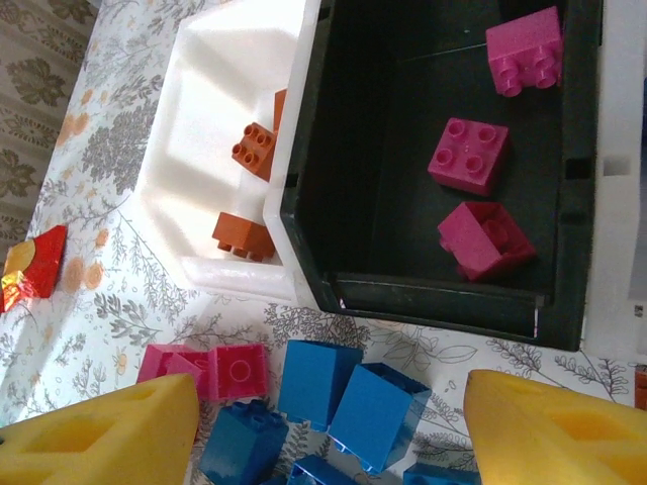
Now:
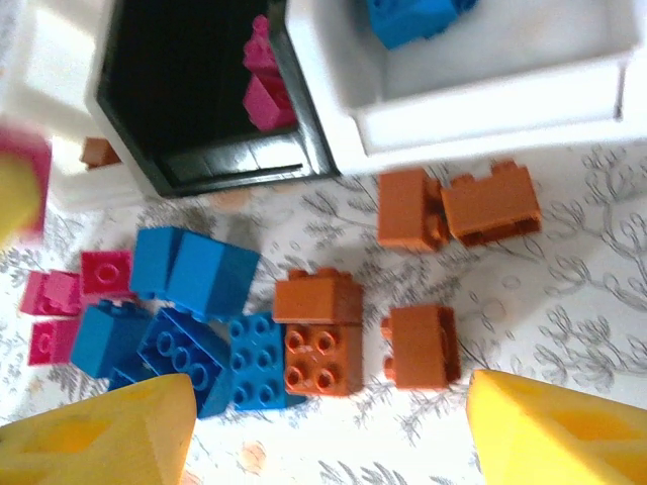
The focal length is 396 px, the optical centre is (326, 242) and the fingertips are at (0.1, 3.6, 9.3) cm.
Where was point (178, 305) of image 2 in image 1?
[344, 449]
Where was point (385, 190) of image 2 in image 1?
out of view
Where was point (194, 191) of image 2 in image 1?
[370, 316]
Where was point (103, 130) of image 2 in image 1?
[274, 238]
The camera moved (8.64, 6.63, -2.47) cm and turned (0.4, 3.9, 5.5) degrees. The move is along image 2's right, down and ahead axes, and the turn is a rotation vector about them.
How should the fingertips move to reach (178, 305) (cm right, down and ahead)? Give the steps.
Match in image 1: (344, 449)
Lens distortion: small
With the camera's turn undone = (344, 449) rotated by (-0.4, -3.9, -5.5) degrees = (337, 451)
Parallax in x = 337 - 178 = 159 px
Pixels from centre = 337 - 326 = 11 px
Depth = (focal length · move right - pixels from centre · move ahead) / parallax = (396 · 8.64 - 11 · (-2.47)) / 159 = (3421.44 - (-27.17)) / 159 = 3448.61 / 159 = 21.7 cm
Right of the camera = (x - centre x) · depth / focal length = (178 - 326) · 21.7 / 396 = -8.1 cm
Down from the camera = (y - centre y) · depth / focal length = (305 - 242) · 21.7 / 396 = 3.5 cm
Offset = (right, down, depth) - fingertips = (-8.1, 3.5, 21.7) - (0.1, 3.6, 9.3) = (-8.2, -0.1, 12.4) cm
Would the fingertips close on that exact spot? no
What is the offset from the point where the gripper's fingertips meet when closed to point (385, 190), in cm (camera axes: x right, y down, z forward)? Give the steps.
Match in image 1: out of view, so can't triangulate
Estimated depth ≈ 16.7 cm
Right of the camera = (x - centre x) · depth / focal length = (385 - 326) · 16.7 / 396 = 2.5 cm
Down from the camera = (y - centre y) · depth / focal length = (190 - 242) · 16.7 / 396 = -2.2 cm
Offset = (right, down, depth) - fingertips = (2.5, -2.2, 16.7) - (0.1, 3.6, 9.3) = (2.4, -5.8, 7.4) cm
Would the fingertips close on that exact spot? no
